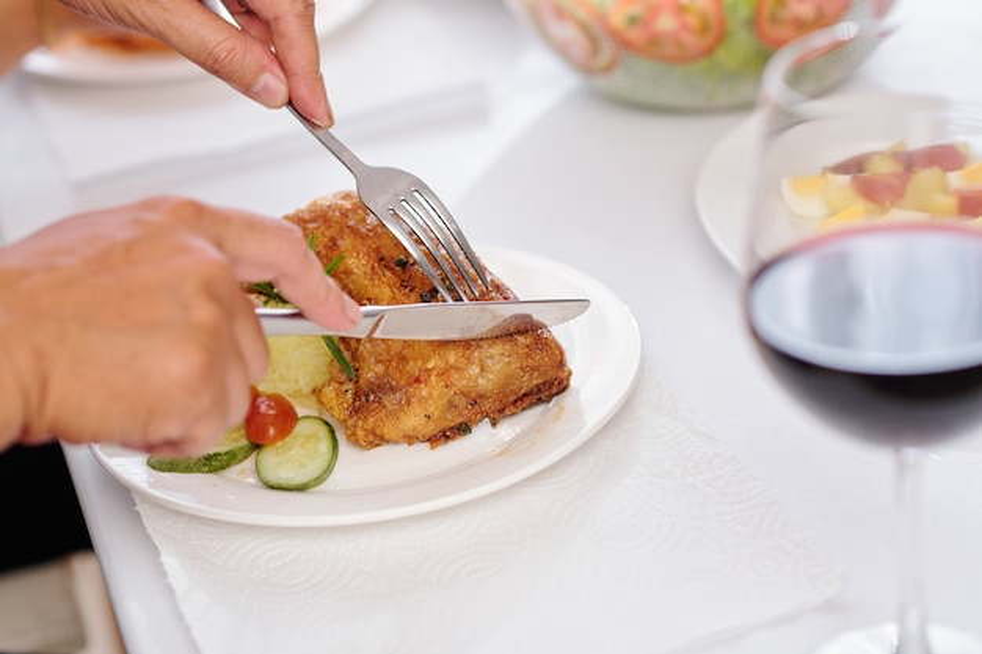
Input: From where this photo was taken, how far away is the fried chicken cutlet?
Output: about 93.6 cm
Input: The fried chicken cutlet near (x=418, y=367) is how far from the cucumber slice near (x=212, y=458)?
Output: about 10.6 cm
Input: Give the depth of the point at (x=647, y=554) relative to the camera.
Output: about 85.1 cm
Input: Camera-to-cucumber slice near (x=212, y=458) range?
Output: about 91.2 cm
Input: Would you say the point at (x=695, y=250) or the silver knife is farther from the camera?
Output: the point at (x=695, y=250)
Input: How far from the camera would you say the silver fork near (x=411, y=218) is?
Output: about 96.8 cm
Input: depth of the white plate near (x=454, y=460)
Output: about 91.6 cm
